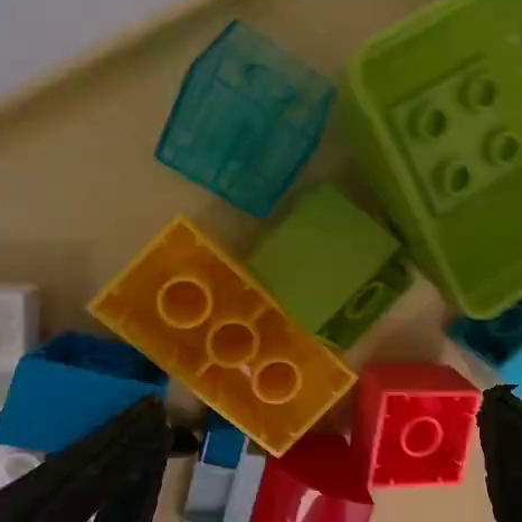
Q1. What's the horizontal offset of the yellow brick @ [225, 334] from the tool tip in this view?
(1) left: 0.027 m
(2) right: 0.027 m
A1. 1

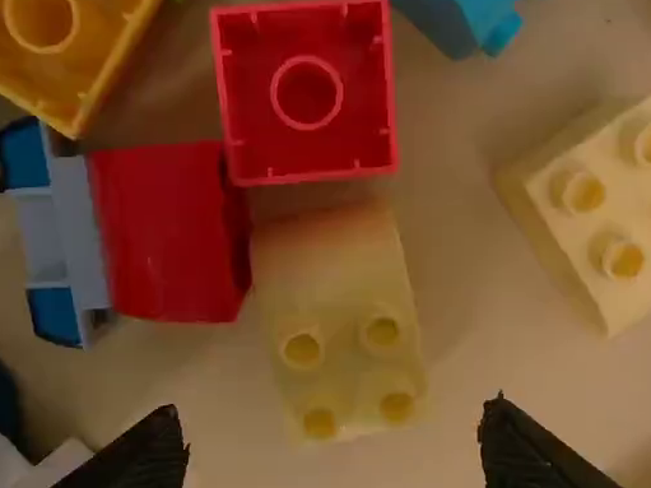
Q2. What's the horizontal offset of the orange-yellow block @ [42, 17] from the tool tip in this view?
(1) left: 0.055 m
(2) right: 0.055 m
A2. 1

